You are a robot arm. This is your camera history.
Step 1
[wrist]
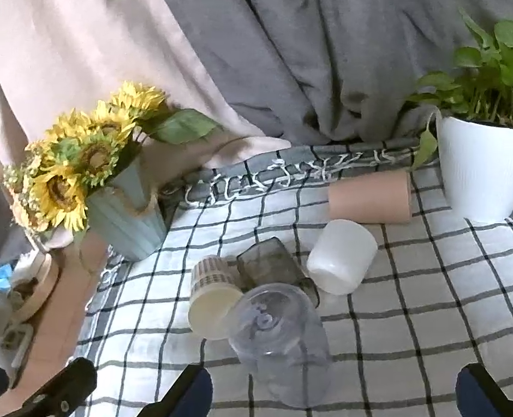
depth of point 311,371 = 23.2 centimetres
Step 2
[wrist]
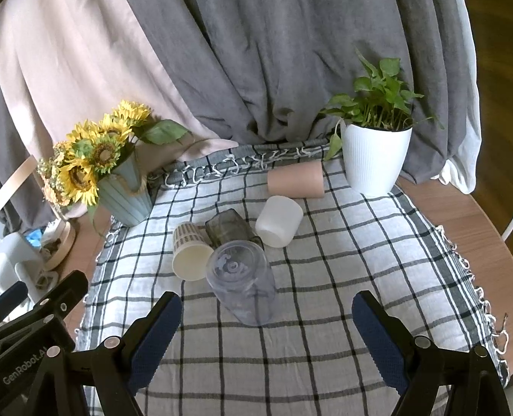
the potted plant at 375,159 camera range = 36.7 centimetres
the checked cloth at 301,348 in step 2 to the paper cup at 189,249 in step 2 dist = 21.2 centimetres
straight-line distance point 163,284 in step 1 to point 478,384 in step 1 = 46.5 centimetres
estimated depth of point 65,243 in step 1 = 73.5 centimetres
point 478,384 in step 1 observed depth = 7.0 centimetres
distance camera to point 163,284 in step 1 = 48.4 centimetres
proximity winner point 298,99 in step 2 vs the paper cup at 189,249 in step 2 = the paper cup at 189,249 in step 2
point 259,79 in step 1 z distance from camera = 49.8 centimetres
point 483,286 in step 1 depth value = 30.3 centimetres
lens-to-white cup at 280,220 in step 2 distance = 35.6 centimetres
